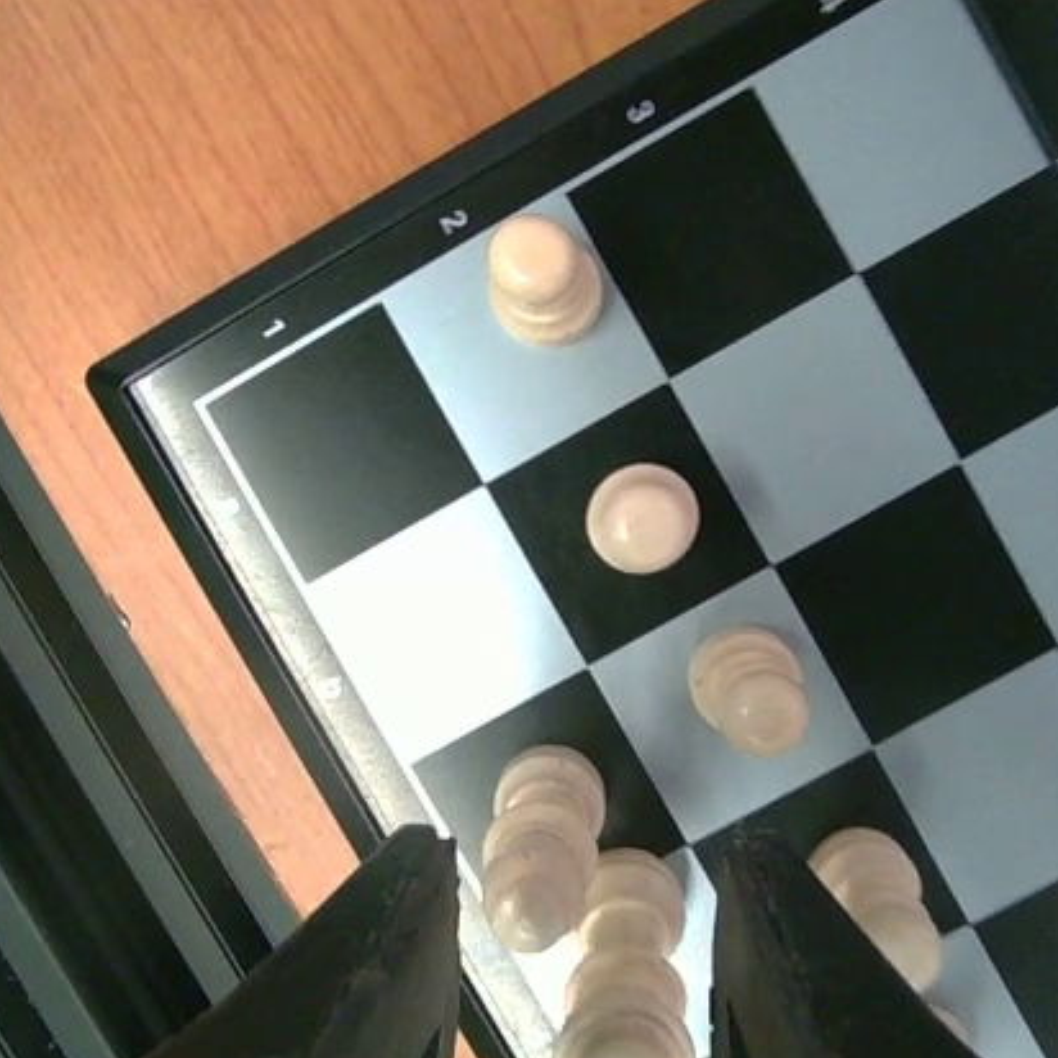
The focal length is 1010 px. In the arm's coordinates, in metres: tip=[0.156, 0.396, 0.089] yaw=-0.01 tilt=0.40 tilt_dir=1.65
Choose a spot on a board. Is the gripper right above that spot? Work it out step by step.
Board: at (989, 224)
Spot straight below the gripper: (612, 735)
Error right in the image ~ 0.055 m
Error up in the image ~ 0.076 m
Image right, in the arm's axes = (cos(yaw), sin(yaw)) = (cos(-0.01), sin(-0.01)) = (1.000, -0.010)
Image up, in the arm's axes = (-sin(yaw), cos(yaw)) = (0.010, 1.000)
Move = error right * image right + error up * image up = 0.055 * (1.000, -0.010) + 0.076 * (0.010, 1.000) = (0.056, 0.075) m
Goal = tip + move = (0.156, 0.396) + (0.056, 0.075) = (0.212, 0.471) m
Length of the move = sqrt(0.056**2 + 0.075**2) = 0.094 m
Lined up (within 0.02 m)? 0.094 >= 0.02, so no
